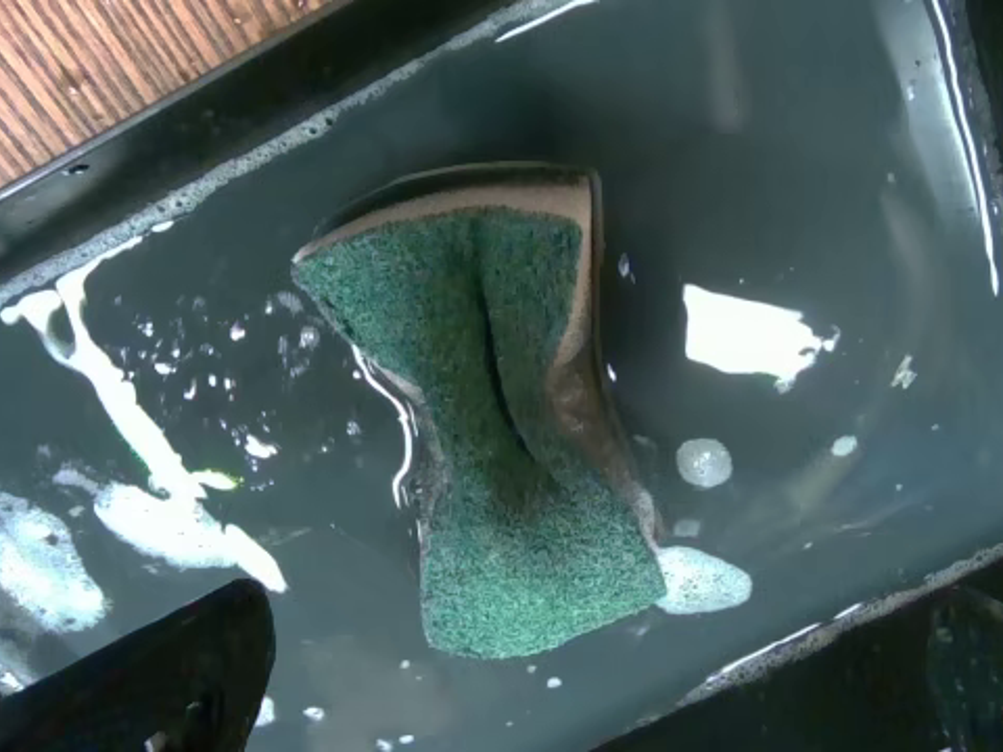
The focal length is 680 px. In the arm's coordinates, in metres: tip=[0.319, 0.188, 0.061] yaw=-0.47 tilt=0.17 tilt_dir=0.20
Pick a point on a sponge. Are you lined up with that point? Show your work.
Sponge: pixel (444, 280)
Spot straight below the gripper: (574, 499)
Offset right in the picture ≈ -0.020 m
Offset up in the picture ≈ 0.041 m
Picture right, in the arm's axes = (cos(yaw), sin(yaw)) = (cos(-0.47), sin(-0.47)) = (0.892, -0.453)
Picture up, in the arm's axes = (-sin(yaw), cos(yaw)) = (0.453, 0.892)
Move = offset right × picture right + offset up × picture up = -0.020 × (0.892, -0.453) + 0.041 × (0.453, 0.892) = (0.001, 0.046) m
New position = tip + move = (0.319, 0.188) + (0.001, 0.046) = (0.320, 0.234) m
Distance to move = √(0.001² + 0.046²) = 0.046 m
Lined up (within 0.02 m)? 0.046 ≥ 0.02, so no
